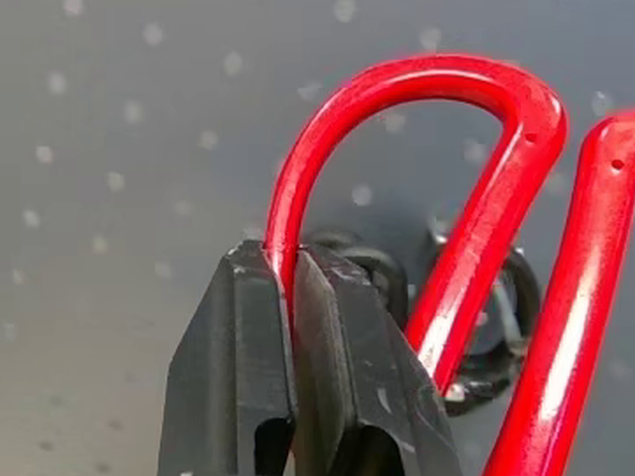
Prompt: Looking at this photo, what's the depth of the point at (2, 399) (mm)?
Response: 261

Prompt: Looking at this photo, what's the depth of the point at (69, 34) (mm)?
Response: 193

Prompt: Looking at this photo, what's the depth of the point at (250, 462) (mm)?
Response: 70

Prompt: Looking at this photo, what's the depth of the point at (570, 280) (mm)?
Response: 96

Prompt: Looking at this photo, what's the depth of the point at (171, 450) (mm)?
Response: 75

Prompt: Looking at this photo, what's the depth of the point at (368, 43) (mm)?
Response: 187

